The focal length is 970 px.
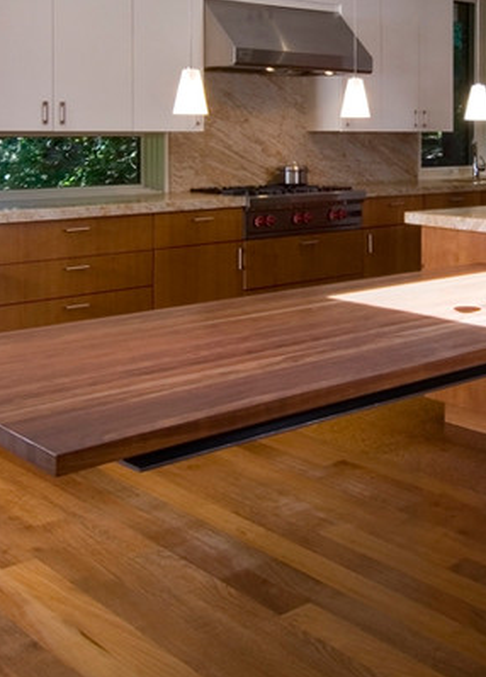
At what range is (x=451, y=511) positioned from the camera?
3148 millimetres

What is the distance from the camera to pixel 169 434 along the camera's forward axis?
5.22ft

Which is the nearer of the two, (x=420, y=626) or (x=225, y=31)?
(x=420, y=626)

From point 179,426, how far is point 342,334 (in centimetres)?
76

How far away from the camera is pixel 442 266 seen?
3896 mm

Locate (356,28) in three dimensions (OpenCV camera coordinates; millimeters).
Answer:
(708, -1963, 5920)

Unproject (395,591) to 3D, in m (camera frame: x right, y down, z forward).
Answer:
(0.41, 0.66, 2.64)

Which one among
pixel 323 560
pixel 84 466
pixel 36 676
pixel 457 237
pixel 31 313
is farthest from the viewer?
pixel 31 313

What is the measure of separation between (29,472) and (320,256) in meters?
2.42

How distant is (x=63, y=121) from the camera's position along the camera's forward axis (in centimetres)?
494

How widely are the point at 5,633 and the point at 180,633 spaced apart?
425 mm

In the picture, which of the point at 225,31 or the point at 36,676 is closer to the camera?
the point at 36,676

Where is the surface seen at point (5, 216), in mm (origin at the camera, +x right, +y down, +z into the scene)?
(-1051, -560, 4494)

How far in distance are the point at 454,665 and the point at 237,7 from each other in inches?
160

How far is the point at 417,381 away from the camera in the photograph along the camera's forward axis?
6.51 ft

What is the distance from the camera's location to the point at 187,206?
5.01 meters

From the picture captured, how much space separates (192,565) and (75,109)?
9.33ft

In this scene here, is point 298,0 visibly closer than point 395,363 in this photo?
No

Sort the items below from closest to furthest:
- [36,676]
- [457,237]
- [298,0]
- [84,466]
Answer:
[84,466], [36,676], [457,237], [298,0]

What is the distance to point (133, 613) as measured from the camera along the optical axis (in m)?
2.62

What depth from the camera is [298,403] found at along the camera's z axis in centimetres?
177

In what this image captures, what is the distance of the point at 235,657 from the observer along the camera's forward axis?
7.80ft

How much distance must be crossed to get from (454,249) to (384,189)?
88.7 inches
